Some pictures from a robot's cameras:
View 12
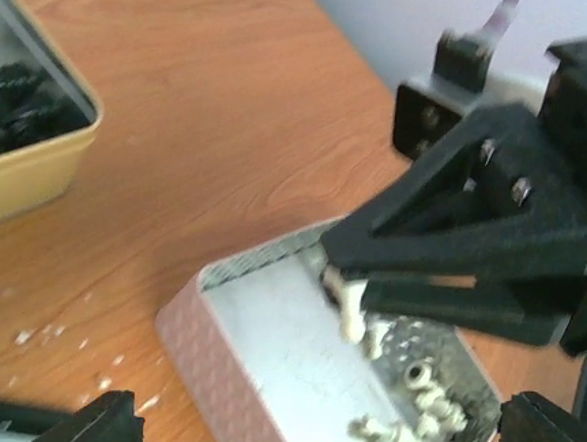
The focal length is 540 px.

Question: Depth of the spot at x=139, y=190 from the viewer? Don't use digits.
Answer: thirteen inches

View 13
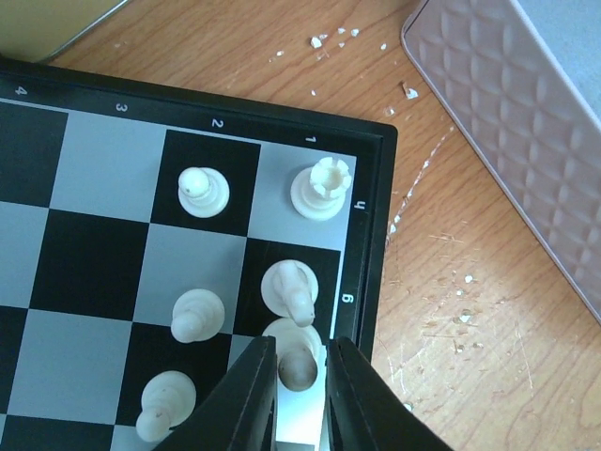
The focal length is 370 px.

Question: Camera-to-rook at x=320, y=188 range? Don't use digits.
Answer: four inches

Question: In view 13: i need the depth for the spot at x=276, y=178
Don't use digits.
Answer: five inches

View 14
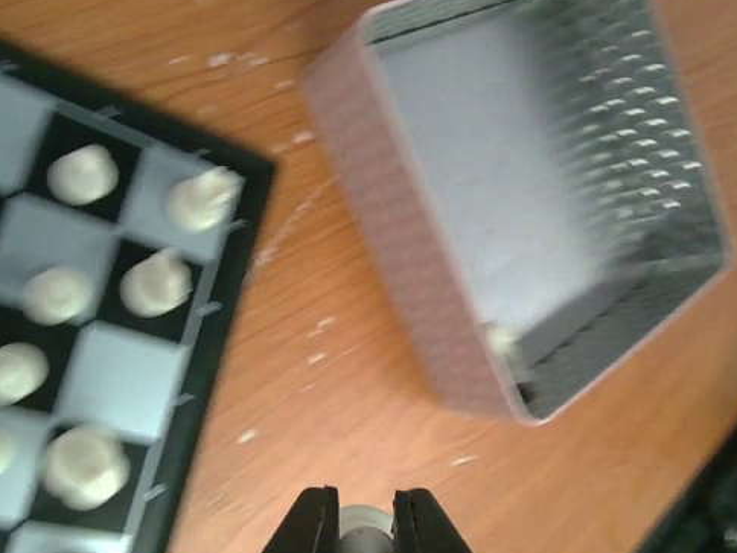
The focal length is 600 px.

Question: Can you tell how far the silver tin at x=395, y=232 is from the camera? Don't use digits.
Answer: nine inches

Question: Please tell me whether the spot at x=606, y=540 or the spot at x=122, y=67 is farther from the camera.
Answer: the spot at x=606, y=540

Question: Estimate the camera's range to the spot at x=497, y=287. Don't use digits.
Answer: eleven inches

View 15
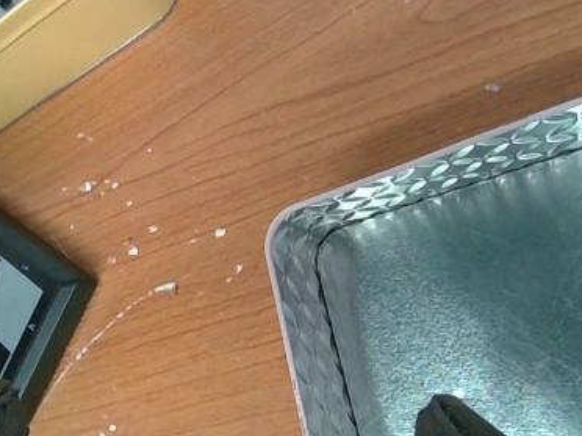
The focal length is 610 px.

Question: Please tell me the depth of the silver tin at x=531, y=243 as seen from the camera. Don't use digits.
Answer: eight inches

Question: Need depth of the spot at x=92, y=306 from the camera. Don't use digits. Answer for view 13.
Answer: four inches

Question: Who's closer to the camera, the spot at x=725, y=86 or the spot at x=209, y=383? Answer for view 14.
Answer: the spot at x=209, y=383

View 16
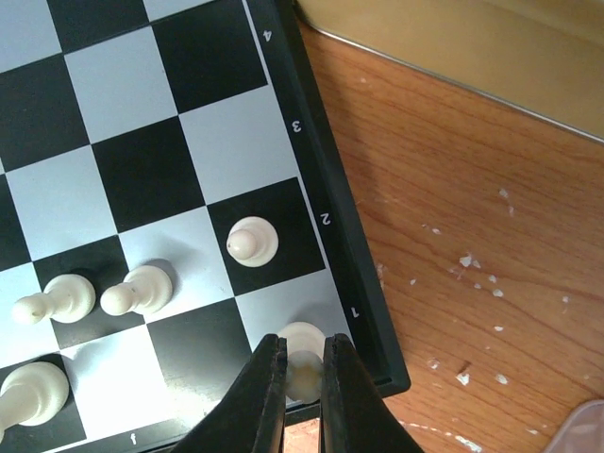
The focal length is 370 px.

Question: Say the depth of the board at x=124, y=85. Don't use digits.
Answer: five inches

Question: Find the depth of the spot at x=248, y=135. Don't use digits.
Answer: five inches

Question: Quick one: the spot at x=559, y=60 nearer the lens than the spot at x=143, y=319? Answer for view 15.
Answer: yes

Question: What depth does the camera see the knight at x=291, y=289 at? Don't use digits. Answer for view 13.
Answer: four inches

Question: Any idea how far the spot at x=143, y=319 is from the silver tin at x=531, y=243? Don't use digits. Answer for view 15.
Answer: six inches

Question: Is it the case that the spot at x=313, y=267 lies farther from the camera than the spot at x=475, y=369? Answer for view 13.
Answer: no

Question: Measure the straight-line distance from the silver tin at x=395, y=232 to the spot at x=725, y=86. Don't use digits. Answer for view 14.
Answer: twelve inches

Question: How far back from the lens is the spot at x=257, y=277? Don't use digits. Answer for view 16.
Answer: five inches

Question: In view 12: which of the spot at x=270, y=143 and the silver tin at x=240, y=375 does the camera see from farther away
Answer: the spot at x=270, y=143

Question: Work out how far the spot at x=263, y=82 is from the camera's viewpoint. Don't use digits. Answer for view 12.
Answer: nineteen inches

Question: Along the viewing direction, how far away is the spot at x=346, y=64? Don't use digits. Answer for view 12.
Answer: twenty-three inches

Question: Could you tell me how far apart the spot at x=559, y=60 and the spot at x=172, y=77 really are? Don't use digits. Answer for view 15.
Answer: six inches

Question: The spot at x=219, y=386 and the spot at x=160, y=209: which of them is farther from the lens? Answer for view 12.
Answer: the spot at x=160, y=209

